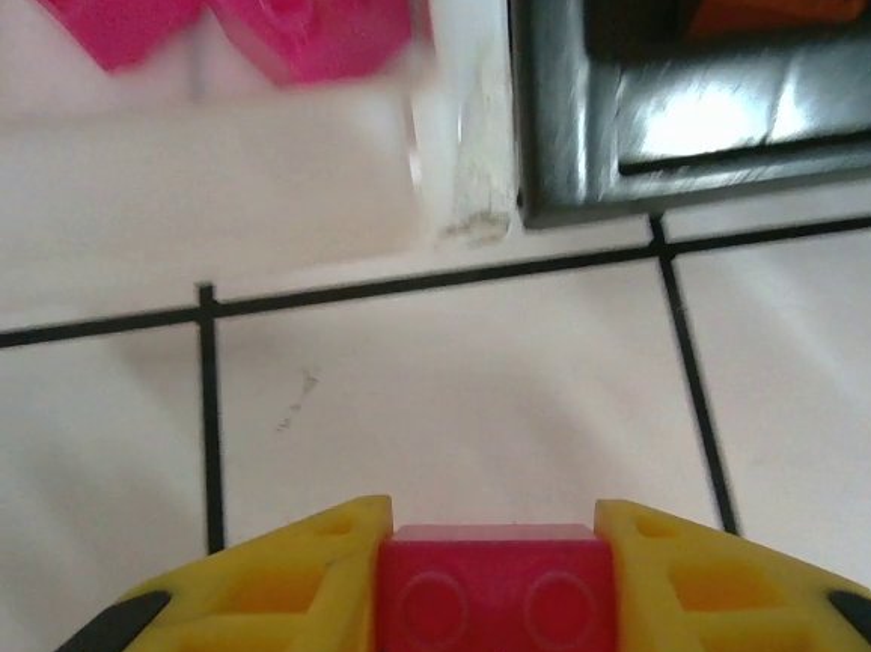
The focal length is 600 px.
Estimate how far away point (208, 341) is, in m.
0.12
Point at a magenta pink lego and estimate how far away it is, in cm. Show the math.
Location: (317, 15)
Endpoints: (217, 16), (409, 16)
Span in the image = 409 - 217 = 192 px
True span ≈ 4.1 cm
Distance from the camera = focal length * true span / span in the image = 600 * 4.1 / 192 = 12.8 cm
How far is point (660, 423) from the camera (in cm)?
12.2
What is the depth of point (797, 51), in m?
0.09
